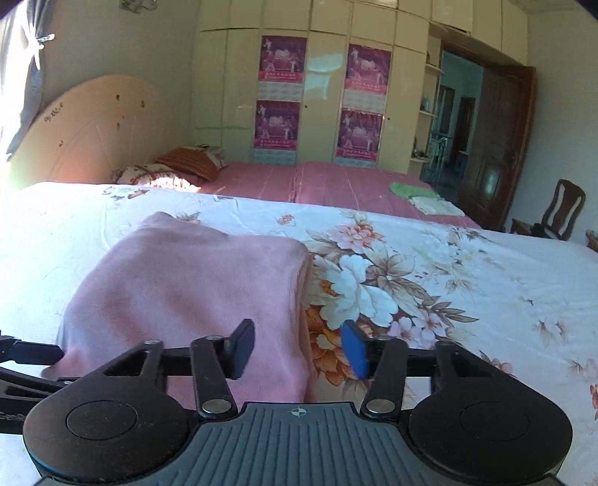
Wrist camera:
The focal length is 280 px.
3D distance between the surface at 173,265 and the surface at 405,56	2686 mm.
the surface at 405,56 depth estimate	1905 mm.
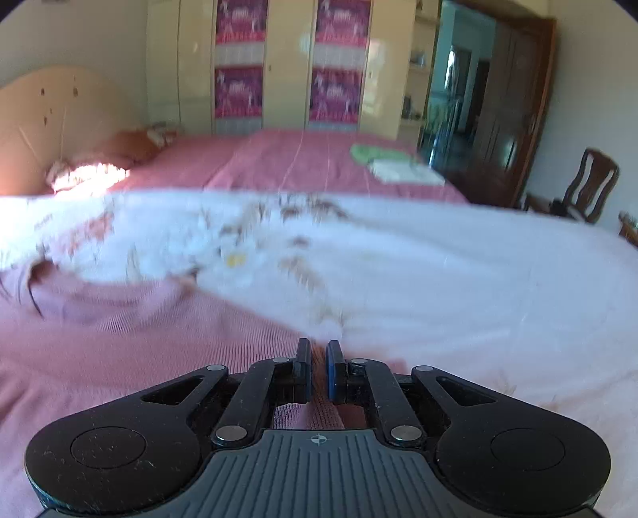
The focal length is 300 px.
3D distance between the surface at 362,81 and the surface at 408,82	495 mm.
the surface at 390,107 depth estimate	2061 mm.
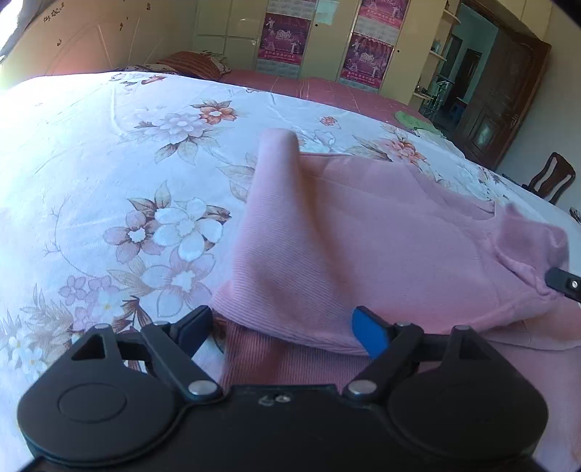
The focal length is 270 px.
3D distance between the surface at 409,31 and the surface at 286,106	2362 mm.
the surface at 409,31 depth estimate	1633 mm.
